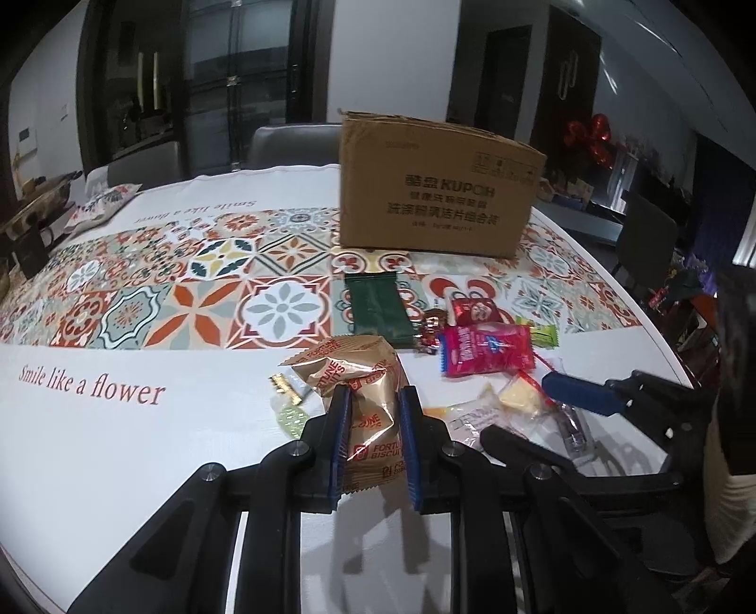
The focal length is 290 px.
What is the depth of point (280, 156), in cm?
63.8
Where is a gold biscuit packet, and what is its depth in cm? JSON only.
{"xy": [363, 363], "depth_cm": 12.0}
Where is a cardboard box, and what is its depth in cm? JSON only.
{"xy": [429, 186], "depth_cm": 28.0}
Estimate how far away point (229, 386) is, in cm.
18.9
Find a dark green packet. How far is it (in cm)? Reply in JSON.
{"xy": [379, 312], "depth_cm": 24.4}
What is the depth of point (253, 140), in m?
0.613
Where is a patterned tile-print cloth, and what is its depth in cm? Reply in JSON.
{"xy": [255, 280], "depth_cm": 28.1}
